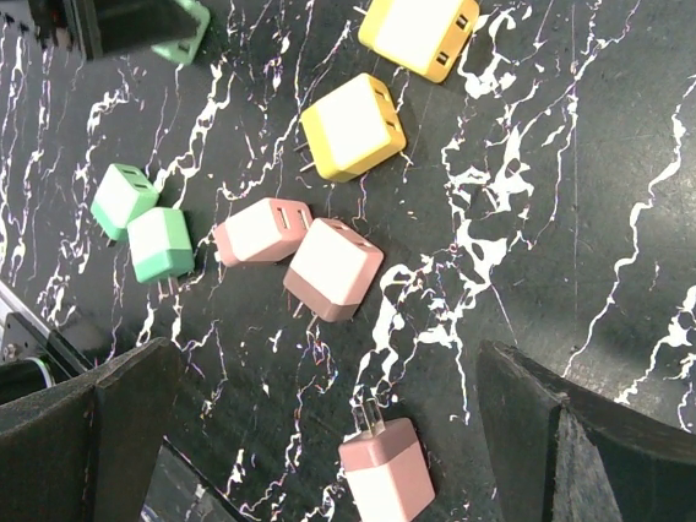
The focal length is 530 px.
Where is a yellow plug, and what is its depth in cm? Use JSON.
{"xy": [352, 125], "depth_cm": 27.3}
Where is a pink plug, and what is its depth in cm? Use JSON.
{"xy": [257, 238], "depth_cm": 29.6}
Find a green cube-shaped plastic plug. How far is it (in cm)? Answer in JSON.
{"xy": [124, 196], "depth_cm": 39.0}
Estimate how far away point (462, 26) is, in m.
0.251
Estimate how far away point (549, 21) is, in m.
0.240
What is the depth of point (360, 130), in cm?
27.0
